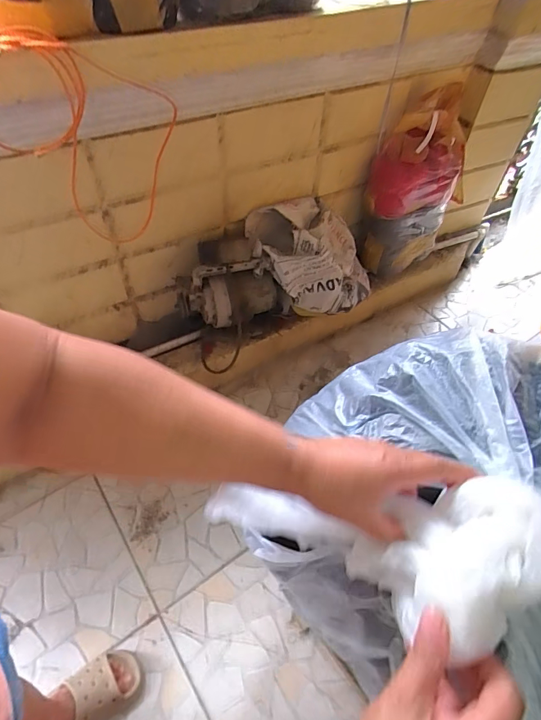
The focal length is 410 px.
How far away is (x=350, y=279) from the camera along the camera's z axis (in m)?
1.33

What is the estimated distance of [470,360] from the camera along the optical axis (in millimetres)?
405

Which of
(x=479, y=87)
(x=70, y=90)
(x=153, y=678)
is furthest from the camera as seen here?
(x=479, y=87)

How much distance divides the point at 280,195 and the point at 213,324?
41.4 centimetres

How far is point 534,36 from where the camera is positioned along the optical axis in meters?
0.99

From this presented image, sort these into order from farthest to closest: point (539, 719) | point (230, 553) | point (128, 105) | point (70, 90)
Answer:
point (230, 553) → point (128, 105) → point (70, 90) → point (539, 719)

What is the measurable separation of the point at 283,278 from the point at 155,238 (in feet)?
1.18

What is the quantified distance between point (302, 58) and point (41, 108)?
51.3 cm

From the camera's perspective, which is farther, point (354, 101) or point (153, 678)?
point (354, 101)

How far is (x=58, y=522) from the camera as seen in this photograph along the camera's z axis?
42.78 inches

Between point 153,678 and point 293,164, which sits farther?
point 293,164

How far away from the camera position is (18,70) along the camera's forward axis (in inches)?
24.59

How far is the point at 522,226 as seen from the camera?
64.79 inches

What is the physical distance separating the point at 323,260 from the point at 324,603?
2.854 ft

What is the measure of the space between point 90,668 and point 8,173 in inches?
40.09

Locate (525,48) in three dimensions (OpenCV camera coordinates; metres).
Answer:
(0.643, -0.788, 1.041)

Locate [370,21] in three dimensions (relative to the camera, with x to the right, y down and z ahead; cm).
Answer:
(19.7, -66.9, 81.5)

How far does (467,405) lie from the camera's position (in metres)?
0.39

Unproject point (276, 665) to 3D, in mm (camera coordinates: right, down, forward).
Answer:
(14, 670, 903)

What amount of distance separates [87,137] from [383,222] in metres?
0.87

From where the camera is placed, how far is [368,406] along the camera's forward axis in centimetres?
42.2

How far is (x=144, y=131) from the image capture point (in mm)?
852
